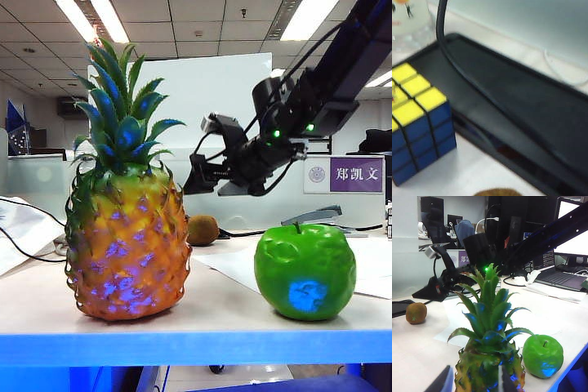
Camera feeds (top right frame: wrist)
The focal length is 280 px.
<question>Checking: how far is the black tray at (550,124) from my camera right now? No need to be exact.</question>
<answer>Roughly 24 centimetres</answer>
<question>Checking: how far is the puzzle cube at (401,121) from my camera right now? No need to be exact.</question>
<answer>Roughly 18 centimetres</answer>
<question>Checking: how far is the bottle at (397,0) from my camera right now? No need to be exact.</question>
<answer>Roughly 29 centimetres</answer>
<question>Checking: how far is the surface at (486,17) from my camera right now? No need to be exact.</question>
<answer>Roughly 37 centimetres</answer>
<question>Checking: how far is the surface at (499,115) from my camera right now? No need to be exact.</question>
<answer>Roughly 25 centimetres</answer>
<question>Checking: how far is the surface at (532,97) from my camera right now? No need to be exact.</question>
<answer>Roughly 27 centimetres</answer>
